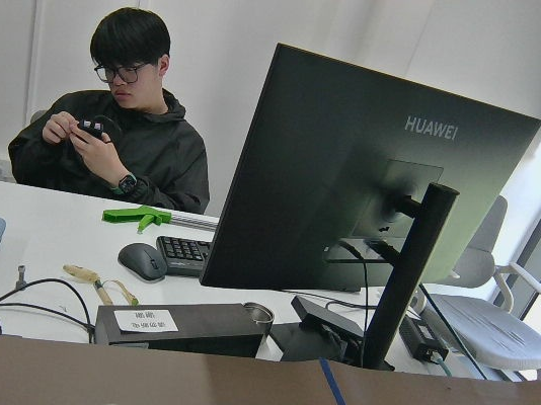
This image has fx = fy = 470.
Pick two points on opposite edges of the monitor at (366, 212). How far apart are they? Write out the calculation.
Physical size ≈ 31.9 cm
Edge pixels: (343, 289), (406, 80)
Size in the image = √((406 - 343)² + (289 - 80)²) = 218 px
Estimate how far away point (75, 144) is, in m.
1.121
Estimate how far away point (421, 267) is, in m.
0.637
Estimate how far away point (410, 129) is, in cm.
61.5
